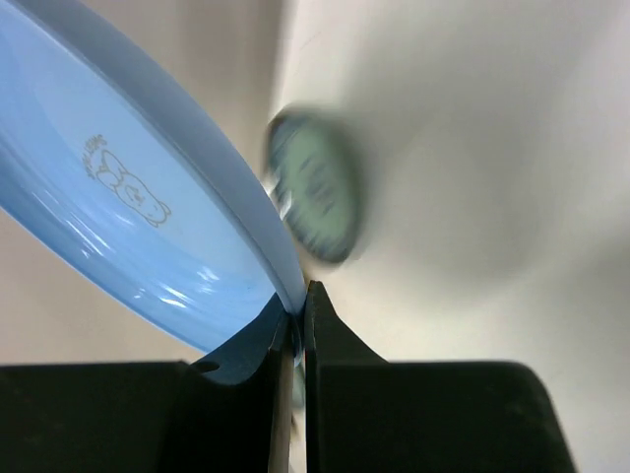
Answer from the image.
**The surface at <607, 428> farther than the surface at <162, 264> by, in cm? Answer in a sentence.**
I'd say 3.3 centimetres.

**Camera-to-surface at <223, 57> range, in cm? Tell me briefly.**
34.8 centimetres or so.

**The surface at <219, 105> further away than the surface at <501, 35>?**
yes

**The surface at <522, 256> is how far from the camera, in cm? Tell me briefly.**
22.6 centimetres from the camera.

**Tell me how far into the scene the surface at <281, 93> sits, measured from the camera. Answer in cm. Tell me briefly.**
41.0 centimetres from the camera.

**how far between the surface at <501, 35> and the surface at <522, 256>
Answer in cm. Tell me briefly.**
Roughly 12.1 centimetres.

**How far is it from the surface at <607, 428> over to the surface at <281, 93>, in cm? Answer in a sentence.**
They're about 38.1 centimetres apart.

